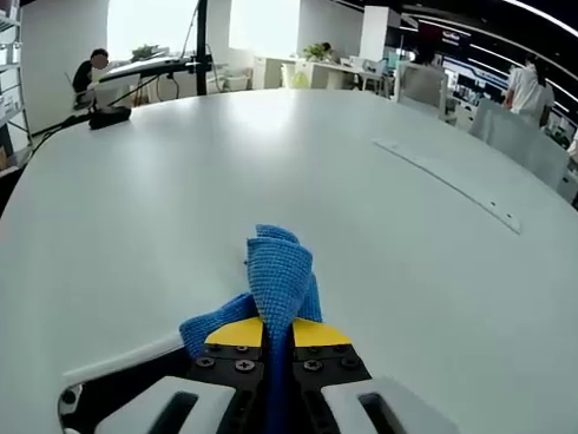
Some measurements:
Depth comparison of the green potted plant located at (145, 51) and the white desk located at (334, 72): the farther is the white desk.
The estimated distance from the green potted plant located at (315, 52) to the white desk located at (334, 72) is 79.8 centimetres.
